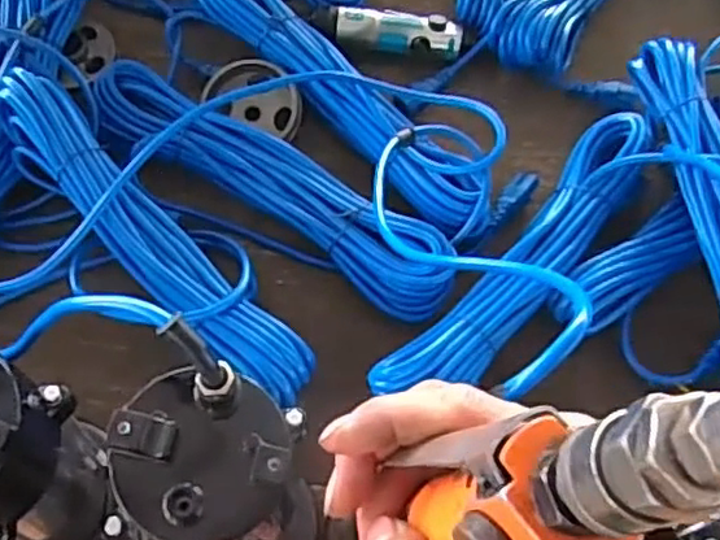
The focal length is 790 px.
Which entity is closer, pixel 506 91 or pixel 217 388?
pixel 217 388

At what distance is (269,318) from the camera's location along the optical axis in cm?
60.4

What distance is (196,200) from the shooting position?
0.722 meters

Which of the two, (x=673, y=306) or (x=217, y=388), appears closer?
(x=217, y=388)

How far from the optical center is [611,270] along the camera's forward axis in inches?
25.77

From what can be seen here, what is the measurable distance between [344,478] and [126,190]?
1.412ft

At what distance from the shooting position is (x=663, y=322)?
68.8cm

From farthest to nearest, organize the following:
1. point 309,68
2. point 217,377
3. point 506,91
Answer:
1. point 506,91
2. point 309,68
3. point 217,377

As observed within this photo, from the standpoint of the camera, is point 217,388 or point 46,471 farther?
point 46,471

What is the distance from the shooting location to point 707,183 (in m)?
0.648

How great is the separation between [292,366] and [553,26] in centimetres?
41.6

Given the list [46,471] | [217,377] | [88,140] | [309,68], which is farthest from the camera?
[309,68]

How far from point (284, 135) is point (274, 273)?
0.440ft

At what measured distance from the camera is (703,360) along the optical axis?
2.158 ft

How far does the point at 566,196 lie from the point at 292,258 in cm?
23.9

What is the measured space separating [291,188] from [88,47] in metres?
0.260

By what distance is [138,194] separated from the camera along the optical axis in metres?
0.630

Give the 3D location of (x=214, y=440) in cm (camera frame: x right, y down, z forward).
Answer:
(-7.0, 8.1, 37.6)

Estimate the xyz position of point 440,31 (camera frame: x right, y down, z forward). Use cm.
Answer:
(7.8, -23.3, 77.2)

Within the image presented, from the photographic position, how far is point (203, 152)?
0.672m

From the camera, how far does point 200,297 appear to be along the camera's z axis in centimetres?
60.2

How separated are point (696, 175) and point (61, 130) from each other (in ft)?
1.701

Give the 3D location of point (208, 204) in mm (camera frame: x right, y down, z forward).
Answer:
(-140, -61, 719)
